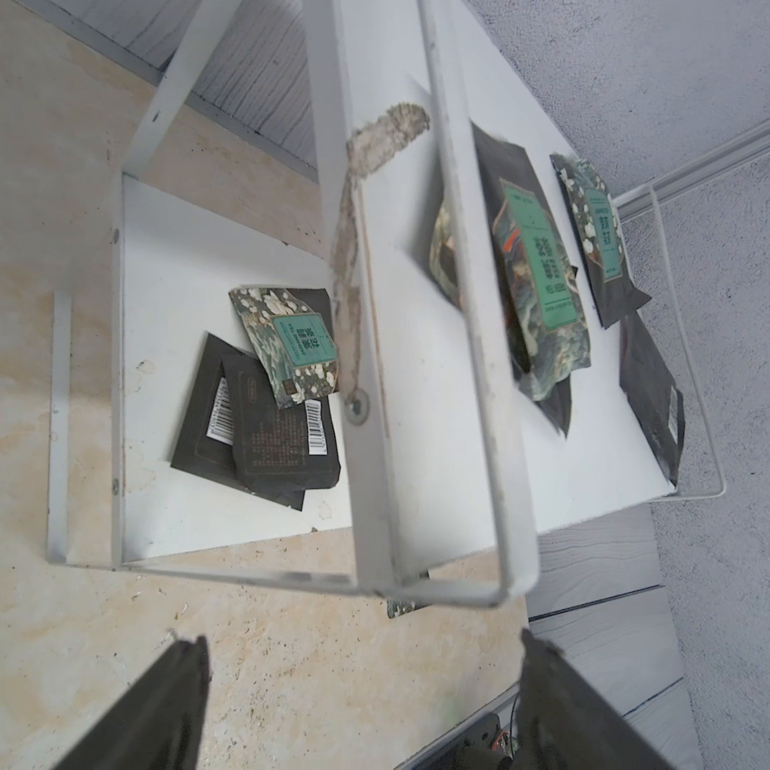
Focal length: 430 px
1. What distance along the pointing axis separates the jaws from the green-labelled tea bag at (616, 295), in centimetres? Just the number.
16.5
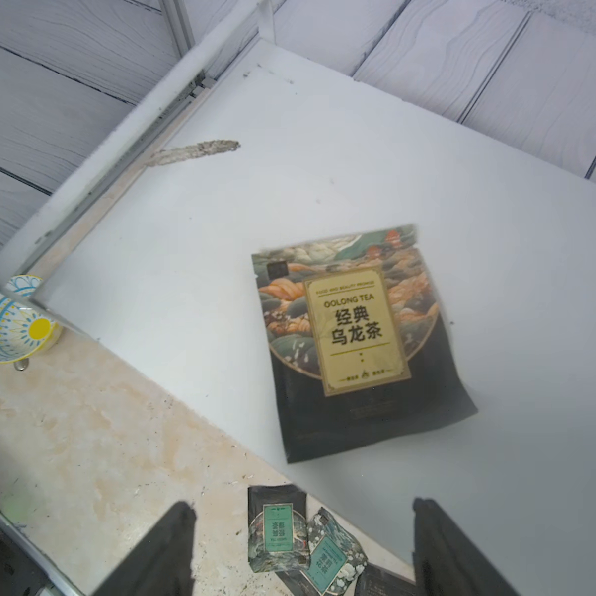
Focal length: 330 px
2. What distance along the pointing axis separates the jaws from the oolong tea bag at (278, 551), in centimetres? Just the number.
18.5
